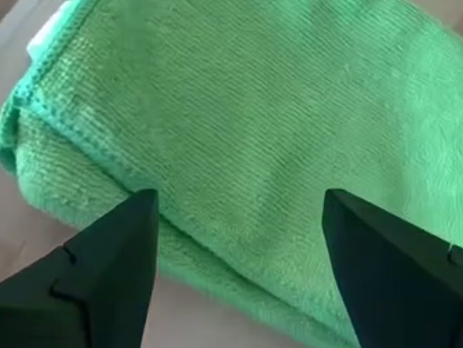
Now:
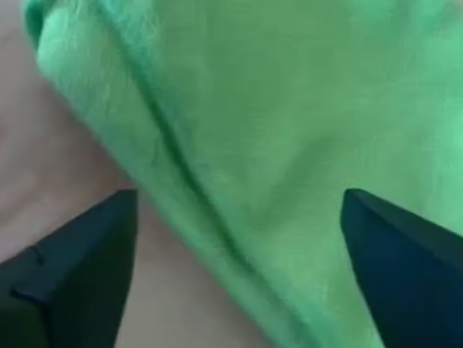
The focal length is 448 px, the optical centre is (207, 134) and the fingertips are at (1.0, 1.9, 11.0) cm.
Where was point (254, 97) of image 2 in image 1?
[215, 141]
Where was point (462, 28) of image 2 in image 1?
out of view
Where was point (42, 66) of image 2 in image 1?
[26, 198]
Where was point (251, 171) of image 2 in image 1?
[234, 208]
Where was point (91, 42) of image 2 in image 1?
[57, 163]
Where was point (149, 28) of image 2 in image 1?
[102, 131]
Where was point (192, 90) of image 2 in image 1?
[158, 163]
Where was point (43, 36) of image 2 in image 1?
[18, 172]
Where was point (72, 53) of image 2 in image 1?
[44, 179]
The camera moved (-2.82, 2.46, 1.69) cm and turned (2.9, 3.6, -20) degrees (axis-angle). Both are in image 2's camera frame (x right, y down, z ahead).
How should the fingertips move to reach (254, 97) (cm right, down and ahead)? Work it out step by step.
In image 1: (215, 141)
Lens distortion: small
With the camera's turn undone = (215, 141) rotated by (-2.9, -3.6, 20) degrees = (181, 161)
Disparity in x = 181 − 254 = -73 px
Pixels from centre = 181 − 207 = -26 px
Depth = (focal length × move right − pixels from centre × move ahead) ÷ disparity = (448 × (-2.82) − (-26) × 1.69) ÷ (-73) = (-1263.36 − (-43.94)) ÷ (-73) = -1219.42 ÷ (-73) = 16.7 cm
Right of the camera = (x − centre x) × depth ÷ focal length = (254 − 207) × 16.7 ÷ 448 = 1.8 cm
Down from the camera = (y − centre y) × depth ÷ focal length = (97 − 134) × 16.7 ÷ 448 = -1.4 cm
Offset = (right, down, depth) − fingertips = (1.8, -1.4, 16.7) − (1.0, 1.9, 11.0) = (0.8, -3.3, 5.7) cm
Between the fingers? no
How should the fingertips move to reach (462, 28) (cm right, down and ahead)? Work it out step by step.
In image 1: out of view, so can't triangulate
Depth by eye ≈ 20.3 cm
Right of the camera = (x − centre x) × depth ÷ focal length = (462 − 207) × 20.3 ÷ 448 = 11.6 cm
Down from the camera = (y − centre y) × depth ÷ focal length = (28 − 134) × 20.3 ÷ 448 = -4.8 cm
Offset = (right, down, depth) − fingertips = (11.6, -4.8, 20.3) − (1.0, 1.9, 11.0) = (10.6, -6.7, 9.3) cm
Between the fingers? no
